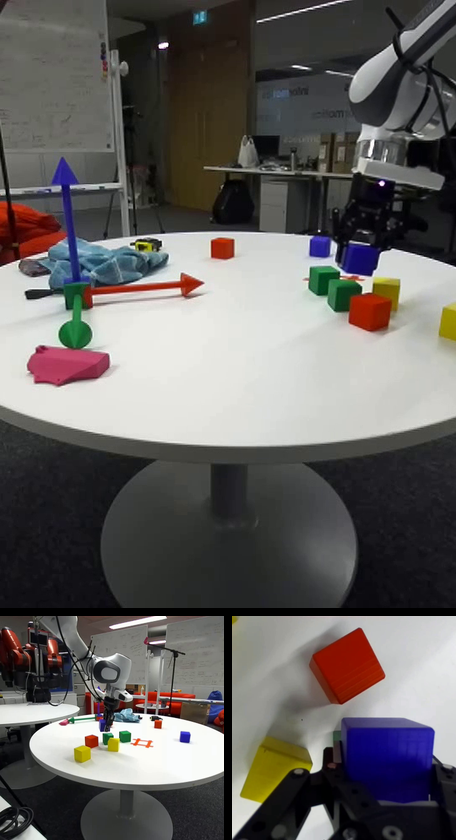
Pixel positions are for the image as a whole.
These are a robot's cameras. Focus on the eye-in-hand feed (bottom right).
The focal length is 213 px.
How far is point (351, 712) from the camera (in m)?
0.241
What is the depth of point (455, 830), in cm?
7.1
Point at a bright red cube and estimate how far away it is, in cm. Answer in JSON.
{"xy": [346, 667], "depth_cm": 18.4}
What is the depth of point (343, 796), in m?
0.094
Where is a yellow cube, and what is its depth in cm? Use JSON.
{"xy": [273, 771], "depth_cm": 18.4}
